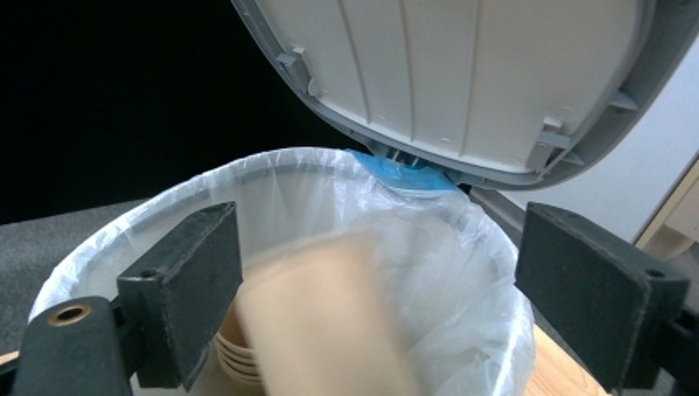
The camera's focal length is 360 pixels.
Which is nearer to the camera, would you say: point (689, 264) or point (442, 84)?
Point (442, 84)
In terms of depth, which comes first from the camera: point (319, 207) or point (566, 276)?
Point (566, 276)
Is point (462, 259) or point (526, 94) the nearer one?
Point (526, 94)
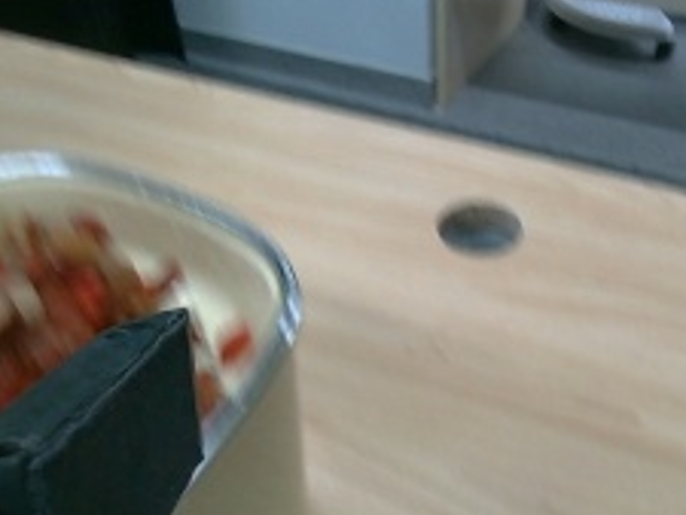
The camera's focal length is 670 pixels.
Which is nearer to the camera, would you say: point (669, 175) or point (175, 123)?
Point (175, 123)
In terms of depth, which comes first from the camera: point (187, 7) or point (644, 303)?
Point (644, 303)
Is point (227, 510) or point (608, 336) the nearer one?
Point (227, 510)
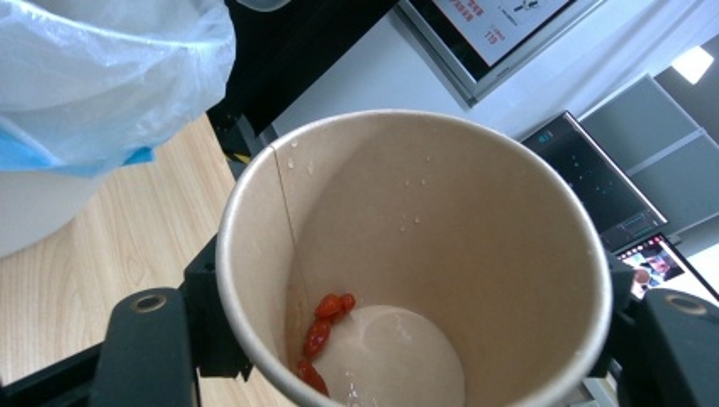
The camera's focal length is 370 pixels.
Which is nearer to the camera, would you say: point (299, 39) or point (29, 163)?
Point (29, 163)
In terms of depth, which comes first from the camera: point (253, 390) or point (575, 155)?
Point (253, 390)
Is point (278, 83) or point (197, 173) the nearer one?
Point (197, 173)
